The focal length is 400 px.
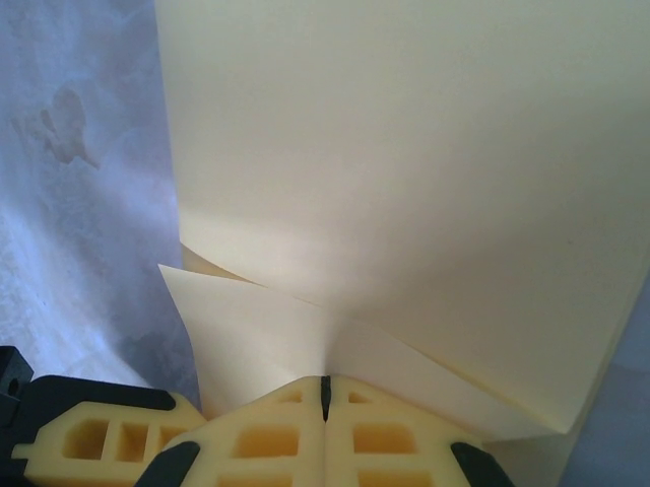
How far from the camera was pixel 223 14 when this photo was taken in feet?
0.28

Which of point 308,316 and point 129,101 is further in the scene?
point 129,101

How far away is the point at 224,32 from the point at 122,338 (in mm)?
136

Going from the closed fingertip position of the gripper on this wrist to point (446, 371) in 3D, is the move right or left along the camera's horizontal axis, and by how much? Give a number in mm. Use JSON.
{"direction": "right", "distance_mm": 22}

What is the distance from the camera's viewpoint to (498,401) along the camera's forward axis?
0.229ft

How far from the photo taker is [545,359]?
0.206ft

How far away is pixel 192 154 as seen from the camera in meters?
0.10

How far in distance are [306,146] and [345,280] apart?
2.9cm

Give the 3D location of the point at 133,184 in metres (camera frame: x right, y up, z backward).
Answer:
(-0.061, 0.020, -0.127)

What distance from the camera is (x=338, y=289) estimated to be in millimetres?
86

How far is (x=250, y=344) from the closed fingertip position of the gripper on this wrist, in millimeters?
29

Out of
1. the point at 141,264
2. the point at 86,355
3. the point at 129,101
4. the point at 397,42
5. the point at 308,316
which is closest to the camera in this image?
the point at 397,42

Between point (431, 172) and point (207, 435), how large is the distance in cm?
5.7

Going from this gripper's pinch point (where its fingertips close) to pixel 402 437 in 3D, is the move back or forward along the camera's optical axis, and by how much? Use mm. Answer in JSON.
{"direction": "back", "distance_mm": 24}

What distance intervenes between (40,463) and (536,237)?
0.403 feet

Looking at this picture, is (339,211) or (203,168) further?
(203,168)

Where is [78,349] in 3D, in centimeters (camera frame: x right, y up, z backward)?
(-13.3, -5.5, -21.3)

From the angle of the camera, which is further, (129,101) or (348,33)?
(129,101)

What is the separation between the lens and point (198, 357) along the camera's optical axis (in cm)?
13.1

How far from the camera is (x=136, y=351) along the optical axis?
0.16 m

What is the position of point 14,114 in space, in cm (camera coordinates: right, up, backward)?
(-13.7, 5.9, -17.5)

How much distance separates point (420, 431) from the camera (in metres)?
0.07

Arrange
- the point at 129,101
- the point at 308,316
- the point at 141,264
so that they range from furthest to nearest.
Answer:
the point at 141,264 → the point at 129,101 → the point at 308,316

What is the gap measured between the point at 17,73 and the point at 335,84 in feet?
0.52

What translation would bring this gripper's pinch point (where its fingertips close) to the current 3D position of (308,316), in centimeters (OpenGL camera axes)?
(-0.5, 1.9, 0.0)

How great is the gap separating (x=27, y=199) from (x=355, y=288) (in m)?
0.19

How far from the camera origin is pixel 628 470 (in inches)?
2.36
